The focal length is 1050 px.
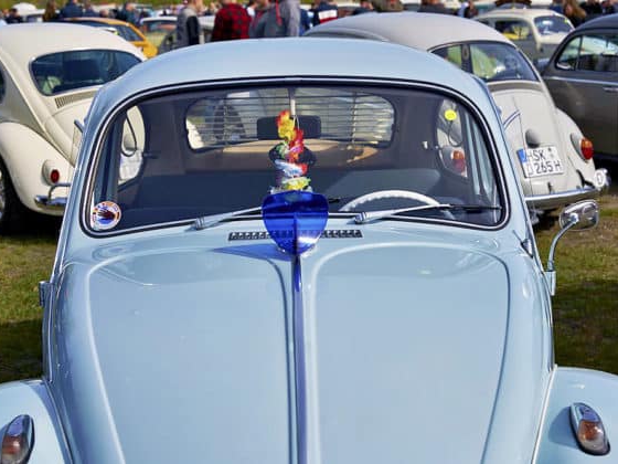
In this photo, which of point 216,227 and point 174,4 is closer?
point 216,227

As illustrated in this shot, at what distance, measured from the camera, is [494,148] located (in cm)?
397

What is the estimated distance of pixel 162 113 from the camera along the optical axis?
411 centimetres

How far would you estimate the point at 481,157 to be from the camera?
4.02m

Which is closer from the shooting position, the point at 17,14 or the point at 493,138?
the point at 493,138

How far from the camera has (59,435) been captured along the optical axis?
299 centimetres

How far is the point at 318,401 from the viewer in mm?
2831

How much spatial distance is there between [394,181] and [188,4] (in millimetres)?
10551

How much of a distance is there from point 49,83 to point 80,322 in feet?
20.2

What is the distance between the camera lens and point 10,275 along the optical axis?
7.57 metres

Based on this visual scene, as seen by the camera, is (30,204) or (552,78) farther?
(552,78)

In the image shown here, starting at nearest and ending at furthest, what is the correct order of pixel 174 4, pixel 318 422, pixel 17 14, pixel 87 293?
pixel 318 422
pixel 87 293
pixel 17 14
pixel 174 4

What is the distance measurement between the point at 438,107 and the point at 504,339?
4.09 ft

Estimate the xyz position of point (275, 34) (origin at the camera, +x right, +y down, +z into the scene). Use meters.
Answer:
(-0.39, -2.30, 12.29)

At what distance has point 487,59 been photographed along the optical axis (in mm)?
9363

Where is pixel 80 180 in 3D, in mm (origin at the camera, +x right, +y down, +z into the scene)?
(-862, -193, 3957)

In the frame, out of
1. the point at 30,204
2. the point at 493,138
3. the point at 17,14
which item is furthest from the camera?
the point at 17,14

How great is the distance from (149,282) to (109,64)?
6.56 meters

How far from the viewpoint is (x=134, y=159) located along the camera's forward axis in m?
4.21

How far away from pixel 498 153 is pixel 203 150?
118 cm

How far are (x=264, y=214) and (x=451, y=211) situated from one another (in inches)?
29.4

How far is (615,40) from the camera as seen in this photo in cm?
1055

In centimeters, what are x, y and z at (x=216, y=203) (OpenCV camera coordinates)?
(-34, -10, 392)
